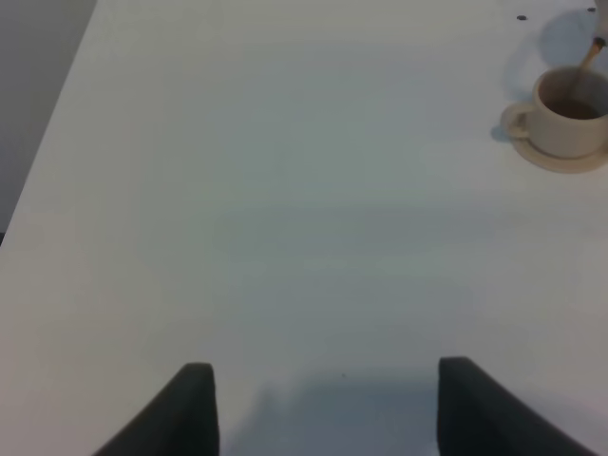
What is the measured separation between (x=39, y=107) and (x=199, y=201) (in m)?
0.304

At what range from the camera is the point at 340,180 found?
38.8cm

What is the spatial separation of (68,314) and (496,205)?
0.271 meters

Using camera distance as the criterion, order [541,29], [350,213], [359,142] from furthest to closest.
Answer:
1. [541,29]
2. [359,142]
3. [350,213]

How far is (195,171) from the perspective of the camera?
40.3 cm

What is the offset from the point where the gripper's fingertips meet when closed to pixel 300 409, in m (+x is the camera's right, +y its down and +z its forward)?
(-0.008, 0.063, 0.179)

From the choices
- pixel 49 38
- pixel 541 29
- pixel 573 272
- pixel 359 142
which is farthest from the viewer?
pixel 49 38

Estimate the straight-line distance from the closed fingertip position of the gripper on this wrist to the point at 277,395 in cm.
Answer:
19.4

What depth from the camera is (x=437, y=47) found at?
1.503 ft

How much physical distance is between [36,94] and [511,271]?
48.9 cm

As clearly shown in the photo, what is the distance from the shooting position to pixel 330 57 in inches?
18.13

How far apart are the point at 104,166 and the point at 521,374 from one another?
11.94 inches

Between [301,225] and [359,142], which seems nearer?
[301,225]

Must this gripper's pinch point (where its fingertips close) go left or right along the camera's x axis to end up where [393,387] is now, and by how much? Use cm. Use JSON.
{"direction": "right", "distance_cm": 4.1}

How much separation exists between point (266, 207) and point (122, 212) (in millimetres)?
97

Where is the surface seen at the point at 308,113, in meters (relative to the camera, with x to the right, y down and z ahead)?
(-0.001, -0.088, 0.427)

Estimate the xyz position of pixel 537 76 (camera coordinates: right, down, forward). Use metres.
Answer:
(0.170, -0.116, 0.432)

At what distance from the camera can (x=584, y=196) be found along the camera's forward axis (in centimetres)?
36.6

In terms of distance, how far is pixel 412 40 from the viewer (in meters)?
0.465

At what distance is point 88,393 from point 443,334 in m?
0.197

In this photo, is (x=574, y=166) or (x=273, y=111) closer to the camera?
(x=574, y=166)

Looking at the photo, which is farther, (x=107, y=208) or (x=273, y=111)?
(x=273, y=111)

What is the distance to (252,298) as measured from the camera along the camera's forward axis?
34.2 cm

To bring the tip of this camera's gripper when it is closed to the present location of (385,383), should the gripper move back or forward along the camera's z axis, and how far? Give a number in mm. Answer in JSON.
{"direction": "forward", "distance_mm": 183}

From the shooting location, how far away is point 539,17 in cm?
46.9

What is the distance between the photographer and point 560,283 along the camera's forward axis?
333 mm

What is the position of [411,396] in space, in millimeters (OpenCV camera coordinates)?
(54, 86, 302)
